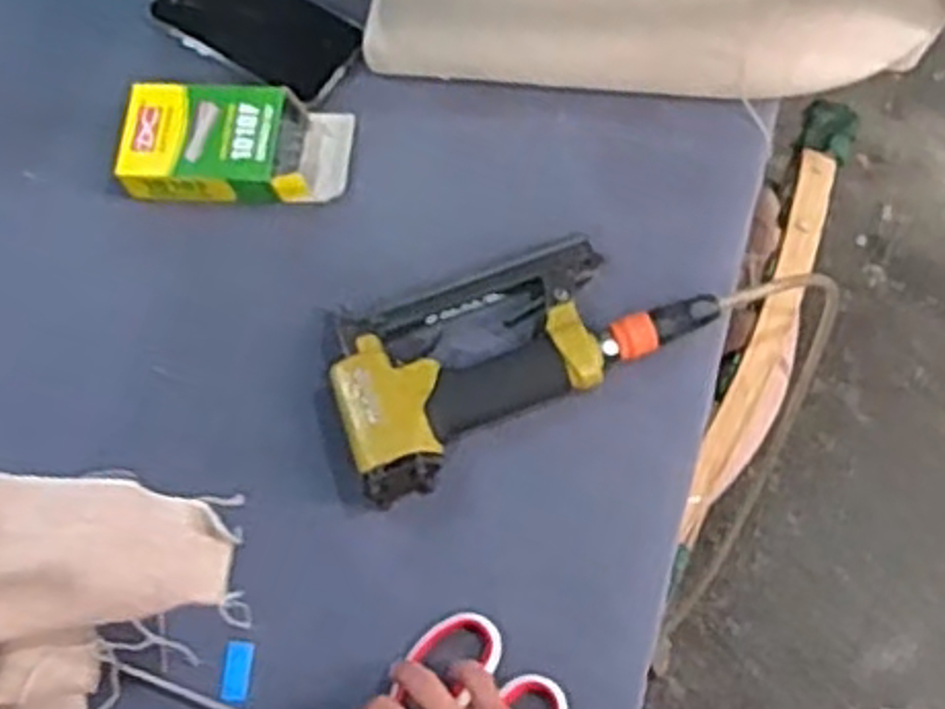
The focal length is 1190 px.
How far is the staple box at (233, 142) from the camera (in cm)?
84.5
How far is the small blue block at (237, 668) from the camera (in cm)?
74.0
